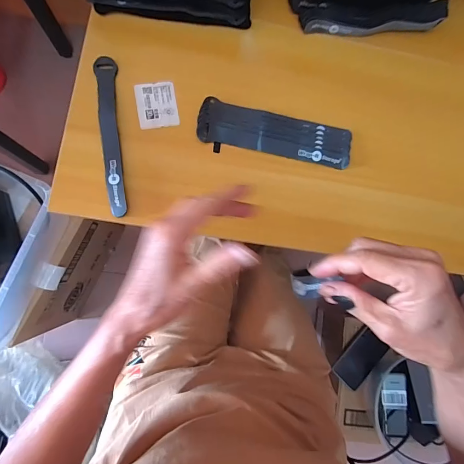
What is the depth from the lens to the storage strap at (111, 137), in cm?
37.4
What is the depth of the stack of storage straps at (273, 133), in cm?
40.1
